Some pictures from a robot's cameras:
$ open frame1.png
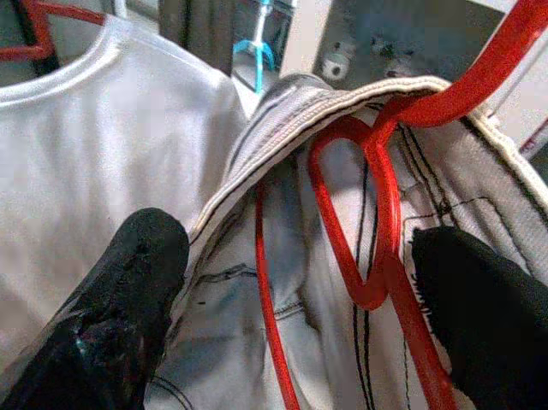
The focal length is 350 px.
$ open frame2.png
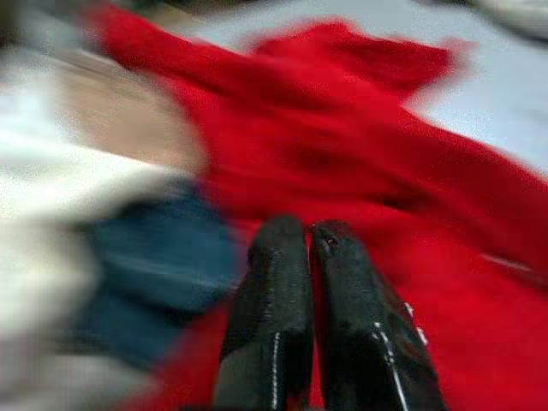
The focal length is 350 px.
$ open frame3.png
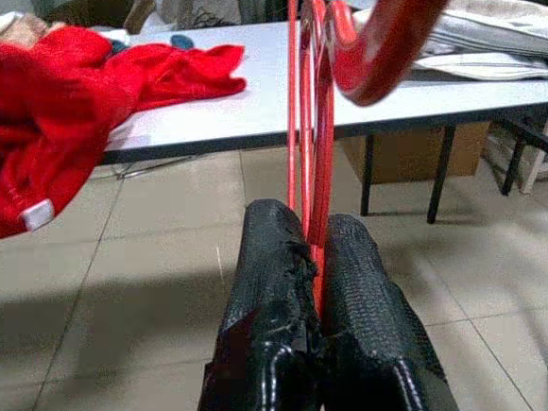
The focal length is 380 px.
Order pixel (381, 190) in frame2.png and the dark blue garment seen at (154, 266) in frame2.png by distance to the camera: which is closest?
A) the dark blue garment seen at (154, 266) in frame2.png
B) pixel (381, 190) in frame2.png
A
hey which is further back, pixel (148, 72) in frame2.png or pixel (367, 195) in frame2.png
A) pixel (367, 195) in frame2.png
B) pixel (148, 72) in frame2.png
B
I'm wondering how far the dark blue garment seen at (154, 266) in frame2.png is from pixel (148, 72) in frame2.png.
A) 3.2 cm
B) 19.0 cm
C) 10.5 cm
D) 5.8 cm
B
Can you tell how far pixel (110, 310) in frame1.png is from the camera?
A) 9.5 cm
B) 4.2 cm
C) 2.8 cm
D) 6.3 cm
D
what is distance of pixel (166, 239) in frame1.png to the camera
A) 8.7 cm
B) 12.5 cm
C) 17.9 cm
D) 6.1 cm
A
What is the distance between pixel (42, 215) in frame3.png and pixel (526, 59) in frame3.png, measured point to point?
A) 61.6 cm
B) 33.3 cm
A
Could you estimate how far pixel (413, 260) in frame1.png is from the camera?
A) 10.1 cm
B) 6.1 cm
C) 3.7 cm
A
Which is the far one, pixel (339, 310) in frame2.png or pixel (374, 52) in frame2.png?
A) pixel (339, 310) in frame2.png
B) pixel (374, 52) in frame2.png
B
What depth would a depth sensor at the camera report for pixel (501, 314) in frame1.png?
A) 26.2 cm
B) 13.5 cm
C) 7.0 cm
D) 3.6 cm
C
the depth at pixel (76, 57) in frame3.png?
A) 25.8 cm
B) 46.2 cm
B
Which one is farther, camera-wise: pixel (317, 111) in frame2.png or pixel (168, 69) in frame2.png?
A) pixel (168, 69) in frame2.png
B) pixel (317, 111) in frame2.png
A
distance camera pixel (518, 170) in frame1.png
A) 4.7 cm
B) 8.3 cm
B
